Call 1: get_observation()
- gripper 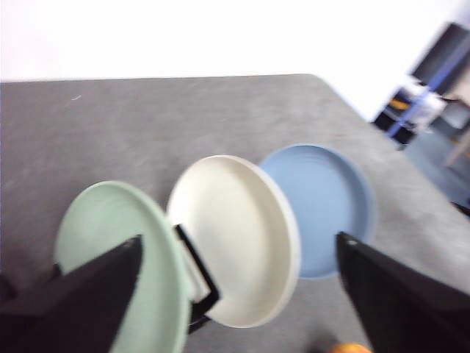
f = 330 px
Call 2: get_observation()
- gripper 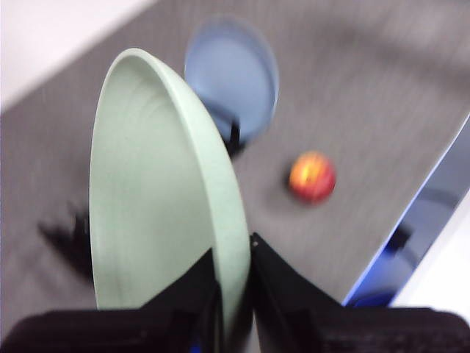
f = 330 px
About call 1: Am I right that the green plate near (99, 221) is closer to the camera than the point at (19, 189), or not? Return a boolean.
True
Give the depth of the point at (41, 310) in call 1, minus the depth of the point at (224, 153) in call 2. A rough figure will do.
-28 millimetres
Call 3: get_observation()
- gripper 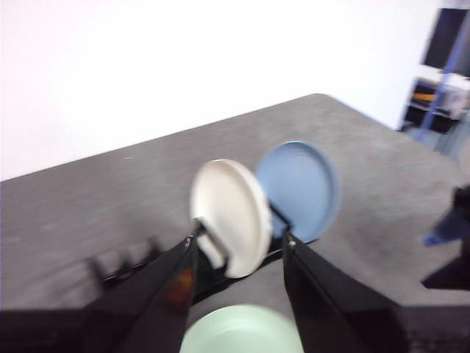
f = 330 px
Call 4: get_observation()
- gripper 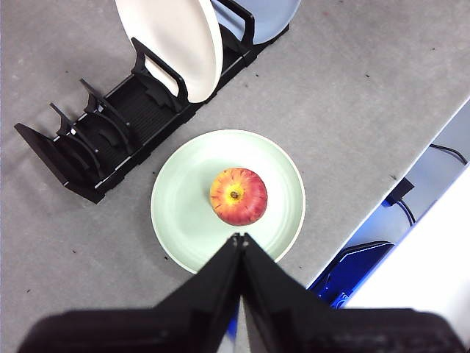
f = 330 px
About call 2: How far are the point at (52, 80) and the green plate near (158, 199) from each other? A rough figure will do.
703 millimetres
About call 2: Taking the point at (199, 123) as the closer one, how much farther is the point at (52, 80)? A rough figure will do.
650 millimetres
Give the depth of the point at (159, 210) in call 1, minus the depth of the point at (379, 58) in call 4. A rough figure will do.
-211 millimetres
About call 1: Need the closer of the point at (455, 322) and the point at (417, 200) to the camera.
The point at (455, 322)
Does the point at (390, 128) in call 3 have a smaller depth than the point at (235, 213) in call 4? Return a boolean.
False
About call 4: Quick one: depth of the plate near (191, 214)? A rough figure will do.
451 millimetres
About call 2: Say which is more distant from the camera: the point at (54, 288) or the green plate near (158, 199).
The point at (54, 288)
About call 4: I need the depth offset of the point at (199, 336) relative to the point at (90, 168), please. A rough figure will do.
-405 millimetres
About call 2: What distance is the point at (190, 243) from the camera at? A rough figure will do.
174 millimetres
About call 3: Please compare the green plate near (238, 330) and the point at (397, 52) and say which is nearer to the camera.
The green plate near (238, 330)
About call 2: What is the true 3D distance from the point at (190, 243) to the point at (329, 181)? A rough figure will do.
370 millimetres
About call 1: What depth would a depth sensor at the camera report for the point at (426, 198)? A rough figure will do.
814 millimetres
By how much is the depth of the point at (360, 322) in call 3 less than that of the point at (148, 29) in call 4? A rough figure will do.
412 millimetres
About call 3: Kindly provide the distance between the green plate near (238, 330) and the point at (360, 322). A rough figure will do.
496 millimetres
